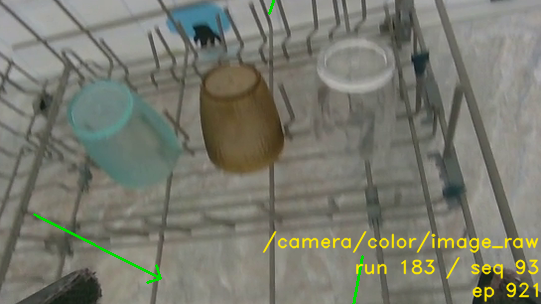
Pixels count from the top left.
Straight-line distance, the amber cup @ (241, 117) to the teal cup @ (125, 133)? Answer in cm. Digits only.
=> 10
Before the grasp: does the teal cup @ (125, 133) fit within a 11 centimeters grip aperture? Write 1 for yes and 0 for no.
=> 1
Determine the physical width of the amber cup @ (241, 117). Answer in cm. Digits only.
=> 7
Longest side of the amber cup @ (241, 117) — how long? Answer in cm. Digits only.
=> 10
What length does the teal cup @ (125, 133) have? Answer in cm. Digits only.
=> 11
